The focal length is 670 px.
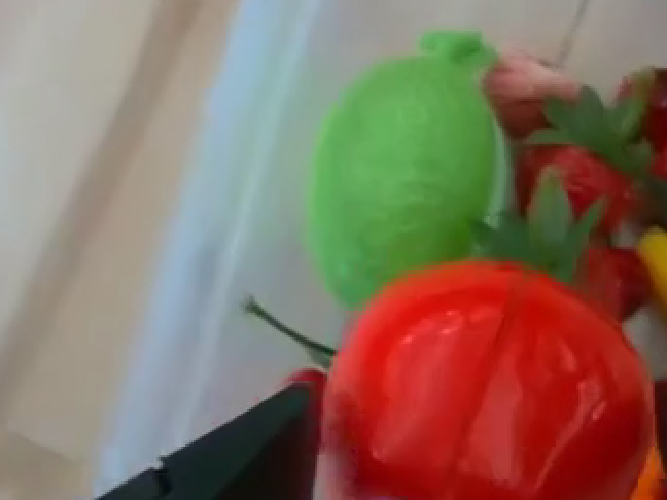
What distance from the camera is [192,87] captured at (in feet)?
0.747

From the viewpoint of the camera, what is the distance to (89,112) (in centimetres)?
23.3

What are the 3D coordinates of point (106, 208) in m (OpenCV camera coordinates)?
(-0.070, -0.012, 0.224)

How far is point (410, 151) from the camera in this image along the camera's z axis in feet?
0.509

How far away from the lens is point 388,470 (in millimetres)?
94

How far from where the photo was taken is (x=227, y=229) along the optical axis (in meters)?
0.215

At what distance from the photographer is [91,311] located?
0.712 feet

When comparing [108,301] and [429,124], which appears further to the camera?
[108,301]

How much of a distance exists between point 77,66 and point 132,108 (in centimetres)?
2.5

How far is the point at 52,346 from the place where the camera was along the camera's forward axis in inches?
8.54

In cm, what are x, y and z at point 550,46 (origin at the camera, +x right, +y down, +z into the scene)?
(6.9, -6.5, 20.8)

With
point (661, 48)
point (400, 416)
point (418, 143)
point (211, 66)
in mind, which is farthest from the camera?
point (211, 66)

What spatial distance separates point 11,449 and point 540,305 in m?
0.179

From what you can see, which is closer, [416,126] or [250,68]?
[416,126]

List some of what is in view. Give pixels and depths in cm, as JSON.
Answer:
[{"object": "glossy red fruit", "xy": [466, 365], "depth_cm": 9.4}, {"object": "green ball", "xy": [406, 165], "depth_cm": 15.5}]

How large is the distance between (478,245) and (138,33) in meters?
0.145

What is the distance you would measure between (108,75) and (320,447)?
0.173 metres

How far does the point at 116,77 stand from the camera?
9.21 inches
